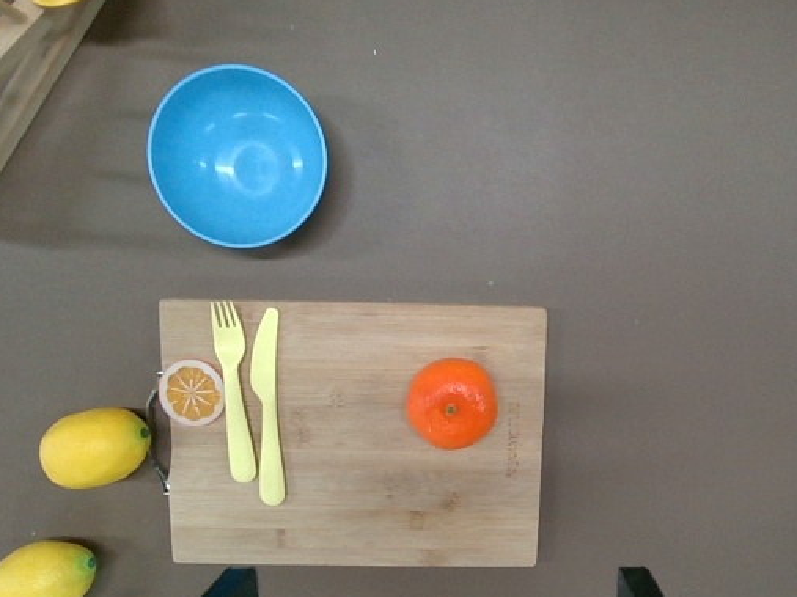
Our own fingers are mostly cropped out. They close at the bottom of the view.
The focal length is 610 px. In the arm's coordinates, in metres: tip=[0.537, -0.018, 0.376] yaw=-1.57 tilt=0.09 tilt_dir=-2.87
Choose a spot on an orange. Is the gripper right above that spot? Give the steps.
Orange: at (450, 398)
Spot straight below the gripper: (456, 350)
Error right in the image ~ -0.005 m
Error up in the image ~ -0.027 m
Image right, in the arm's axes = (cos(yaw), sin(yaw)) = (cos(-1.57), sin(-1.57)) = (0.001, -1.000)
Image up, in the arm's axes = (-sin(yaw), cos(yaw)) = (1.000, 0.001)
Move = error right * image right + error up * image up = -0.005 * (0.001, -1.000) + (-0.027) * (1.000, 0.001) = (-0.027, 0.005) m
New position = tip + move = (0.537, -0.018) + (-0.027, 0.005) = (0.510, -0.013) m
Length of the move = sqrt((-0.027)**2 + 0.005**2) = 0.027 m
Lined up (within 0.02 m)? 0.027 >= 0.02, so no
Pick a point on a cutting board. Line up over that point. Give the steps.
Cutting board: at (376, 497)
Spot straight below the gripper: (456, 350)
Error right in the image ~ -0.075 m
Error up in the image ~ -0.130 m
Image right, in the arm's axes = (cos(yaw), sin(yaw)) = (cos(-1.57), sin(-1.57)) = (0.001, -1.000)
Image up, in the arm's axes = (-sin(yaw), cos(yaw)) = (1.000, 0.001)
Move = error right * image right + error up * image up = -0.075 * (0.001, -1.000) + (-0.130) * (1.000, 0.001) = (-0.130, 0.075) m
New position = tip + move = (0.537, -0.018) + (-0.130, 0.075) = (0.407, 0.057) m
Length of the move = sqrt((-0.130)**2 + 0.075**2) = 0.150 m
Lined up to begin with (within 0.02 m)? 0.150 >= 0.02, so no
